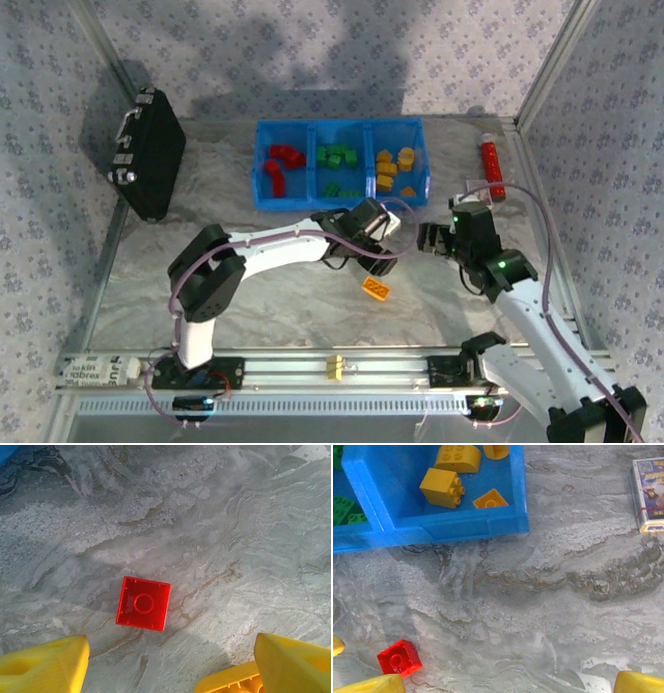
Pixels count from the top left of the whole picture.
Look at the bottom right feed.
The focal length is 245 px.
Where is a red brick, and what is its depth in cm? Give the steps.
Location: (399, 659)
Edge pixels: (391, 645), (407, 676)
Apparent span = sqrt((407 - 391)**2 + (676 - 645)**2) = 35 px
True span ~ 3.5 cm
Distance from the camera = focal length * true span / apparent span = 245 * 3.5 / 35 = 24.5 cm
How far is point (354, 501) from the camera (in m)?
0.349
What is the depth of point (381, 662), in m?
0.246
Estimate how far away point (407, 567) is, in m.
0.305
